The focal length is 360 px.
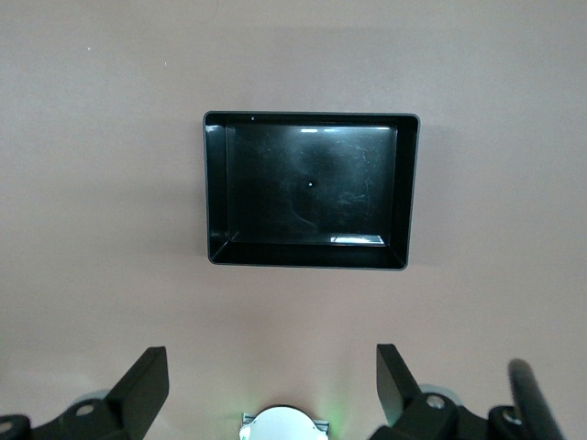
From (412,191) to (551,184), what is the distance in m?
0.277

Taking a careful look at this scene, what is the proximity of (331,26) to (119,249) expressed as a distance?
1.847 ft

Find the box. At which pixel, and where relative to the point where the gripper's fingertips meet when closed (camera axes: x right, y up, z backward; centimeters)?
[309, 192], offset (3.6, 11.3, -48.0)

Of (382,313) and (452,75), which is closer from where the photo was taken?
(452,75)

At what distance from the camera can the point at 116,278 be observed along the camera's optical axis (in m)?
0.703

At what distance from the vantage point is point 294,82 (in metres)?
0.606

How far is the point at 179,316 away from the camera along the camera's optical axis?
2.333 ft

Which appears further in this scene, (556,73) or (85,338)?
(85,338)

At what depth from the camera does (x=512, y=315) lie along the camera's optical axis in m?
0.666

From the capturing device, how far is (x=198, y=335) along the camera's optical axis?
71.7 centimetres

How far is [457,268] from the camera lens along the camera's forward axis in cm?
65.5

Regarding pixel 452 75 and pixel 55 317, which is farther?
pixel 55 317

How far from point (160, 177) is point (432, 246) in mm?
516

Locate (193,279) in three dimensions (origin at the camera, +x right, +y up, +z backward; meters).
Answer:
(-0.199, -0.113, -0.693)

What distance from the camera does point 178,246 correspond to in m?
0.682

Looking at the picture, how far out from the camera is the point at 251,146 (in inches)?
24.89

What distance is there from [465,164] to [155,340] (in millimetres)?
687

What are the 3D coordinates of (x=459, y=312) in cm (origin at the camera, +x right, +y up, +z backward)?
(31.1, -17.3, -67.2)
